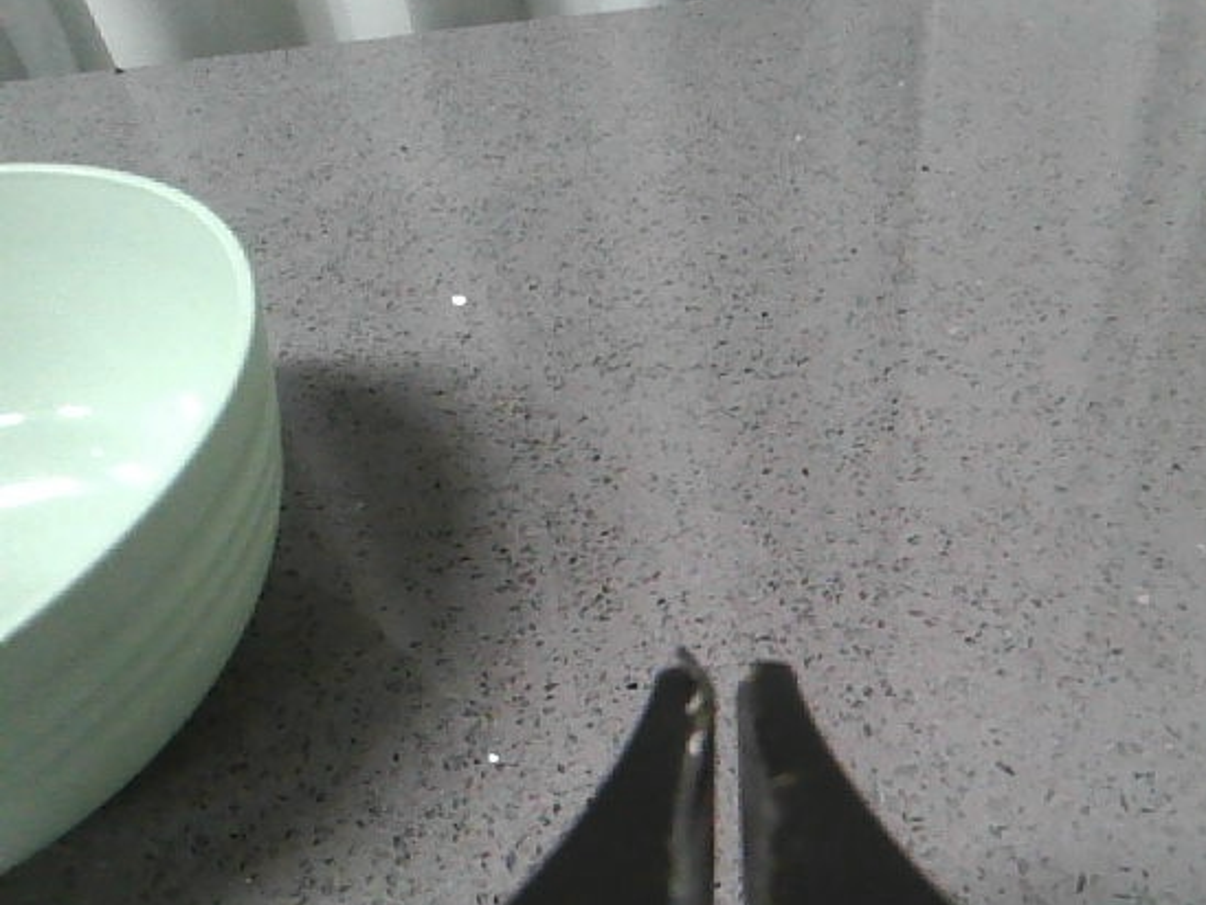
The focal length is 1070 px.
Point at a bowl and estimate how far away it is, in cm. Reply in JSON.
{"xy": [139, 405], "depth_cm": 30.6}
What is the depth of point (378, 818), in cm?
24.4
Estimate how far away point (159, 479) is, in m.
0.187
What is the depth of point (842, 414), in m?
0.330
